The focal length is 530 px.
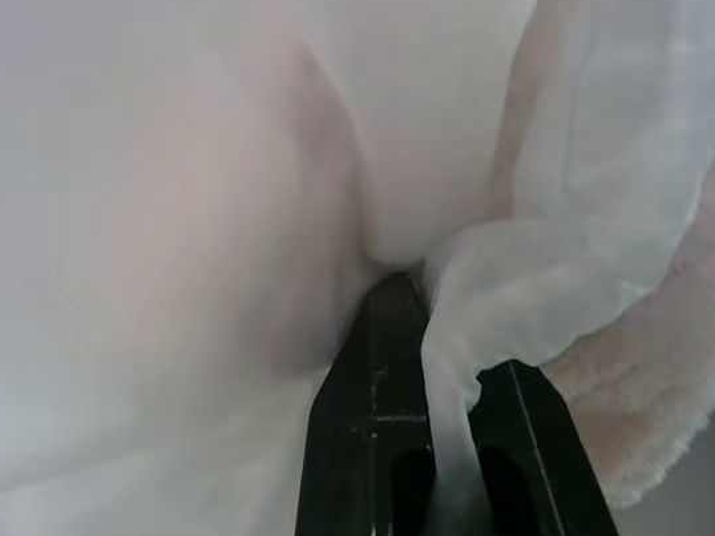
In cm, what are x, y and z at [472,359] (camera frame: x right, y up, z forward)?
(1.4, -1.1, 6.3)

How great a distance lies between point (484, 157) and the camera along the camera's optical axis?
77mm

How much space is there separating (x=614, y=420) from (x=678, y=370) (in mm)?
14

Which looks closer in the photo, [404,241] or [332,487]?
[332,487]

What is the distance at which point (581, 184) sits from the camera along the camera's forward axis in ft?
0.238

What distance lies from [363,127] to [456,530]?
5.1 cm

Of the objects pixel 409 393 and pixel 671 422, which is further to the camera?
pixel 671 422

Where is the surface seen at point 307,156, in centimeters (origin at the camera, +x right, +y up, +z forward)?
(-0.7, 1.6, 7.5)

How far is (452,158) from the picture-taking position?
0.076m

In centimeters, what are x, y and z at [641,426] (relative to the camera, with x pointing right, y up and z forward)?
(5.0, -2.8, 9.0)

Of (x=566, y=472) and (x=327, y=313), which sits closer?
(x=566, y=472)

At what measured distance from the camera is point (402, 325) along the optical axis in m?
0.068

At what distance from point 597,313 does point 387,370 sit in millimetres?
28

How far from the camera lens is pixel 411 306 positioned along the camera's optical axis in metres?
0.070

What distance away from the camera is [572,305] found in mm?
65

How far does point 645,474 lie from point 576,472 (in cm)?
4.0

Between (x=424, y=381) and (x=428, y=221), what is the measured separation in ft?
0.088

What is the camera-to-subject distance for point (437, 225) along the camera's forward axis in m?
0.079

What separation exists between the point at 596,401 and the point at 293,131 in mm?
67

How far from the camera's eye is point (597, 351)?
8.3 centimetres

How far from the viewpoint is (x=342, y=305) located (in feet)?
0.260
